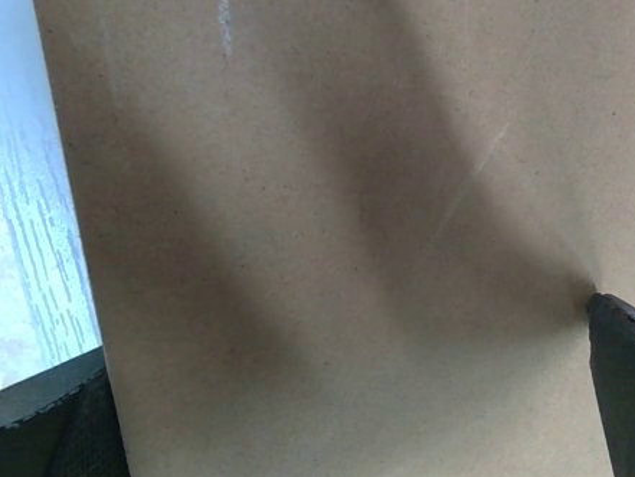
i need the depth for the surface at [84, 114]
0.091 meters
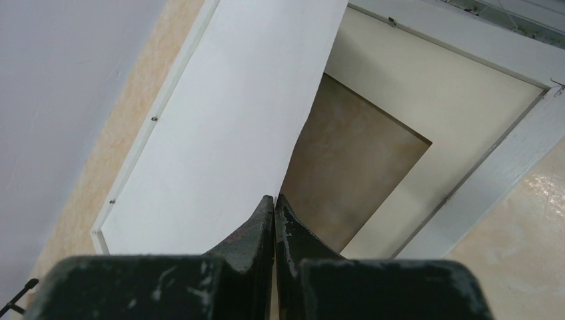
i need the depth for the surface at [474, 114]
0.166 meters
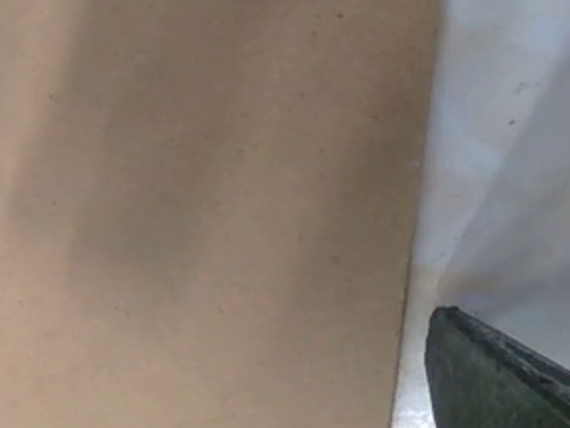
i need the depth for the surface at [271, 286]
0.157 meters
